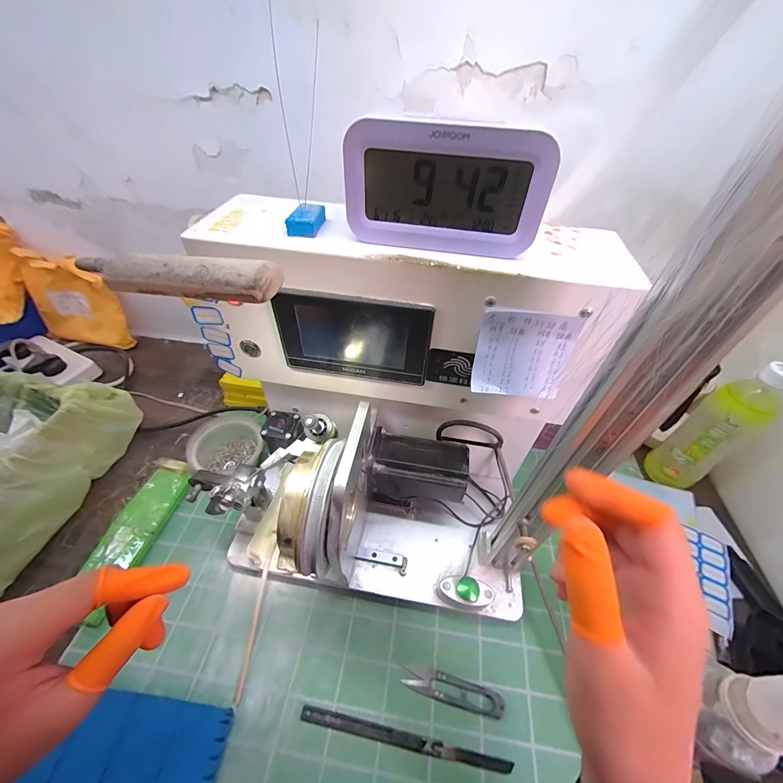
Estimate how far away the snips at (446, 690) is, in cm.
34.4
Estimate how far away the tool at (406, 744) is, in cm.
32.0
